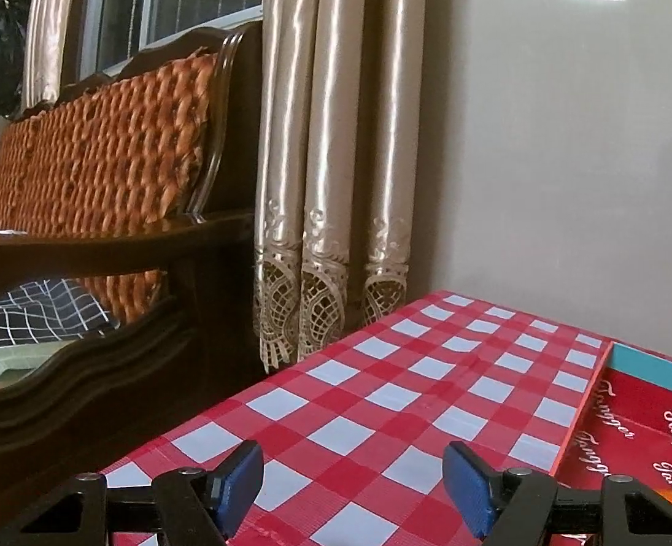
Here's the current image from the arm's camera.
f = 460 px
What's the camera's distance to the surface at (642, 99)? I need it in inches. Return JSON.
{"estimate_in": 17.3}

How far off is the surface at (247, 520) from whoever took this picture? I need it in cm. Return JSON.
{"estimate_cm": 19.9}

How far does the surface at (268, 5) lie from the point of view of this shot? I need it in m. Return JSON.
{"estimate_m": 0.596}

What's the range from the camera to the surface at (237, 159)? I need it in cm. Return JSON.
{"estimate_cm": 67.6}

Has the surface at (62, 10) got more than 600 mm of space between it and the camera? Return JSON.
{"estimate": true}

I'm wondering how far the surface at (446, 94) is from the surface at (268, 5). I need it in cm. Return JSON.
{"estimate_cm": 29.2}

